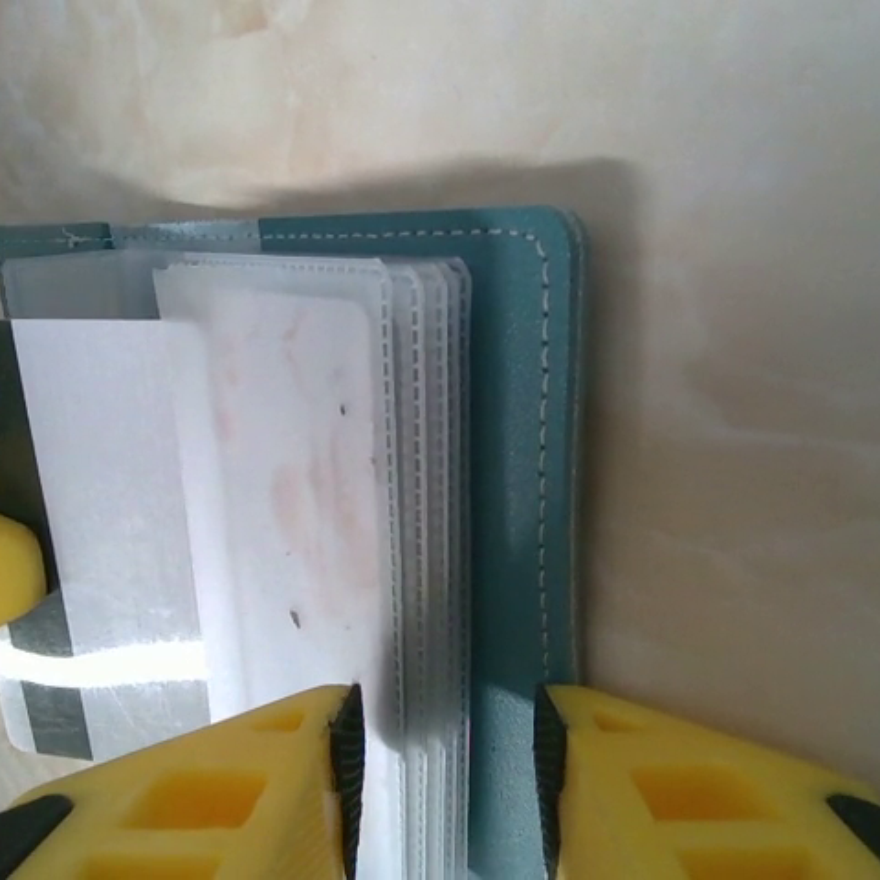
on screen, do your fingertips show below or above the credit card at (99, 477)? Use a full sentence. In the picture, the fingertips are below the credit card at (99, 477).
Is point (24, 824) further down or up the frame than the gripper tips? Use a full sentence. Point (24, 824) is further down in the frame.
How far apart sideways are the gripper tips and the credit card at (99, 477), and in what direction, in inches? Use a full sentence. Lining my fingers up with the credit card at (99, 477) takes a sideways move of 2.3 in left.
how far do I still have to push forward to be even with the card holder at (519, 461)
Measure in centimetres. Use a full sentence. Moving straight along its axis, the tool tip reaches the level of the card holder at (519, 461) after 1.1 cm.
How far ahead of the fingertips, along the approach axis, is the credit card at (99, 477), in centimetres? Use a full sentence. Moving straight along its axis, the tool tip reaches the level of the credit card at (99, 477) after 3.8 cm.
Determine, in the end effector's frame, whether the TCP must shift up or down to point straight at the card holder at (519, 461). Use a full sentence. To aim directly at the card holder at (519, 461), the end effector must shift, in its own frame, up.
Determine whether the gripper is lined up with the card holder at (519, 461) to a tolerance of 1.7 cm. no
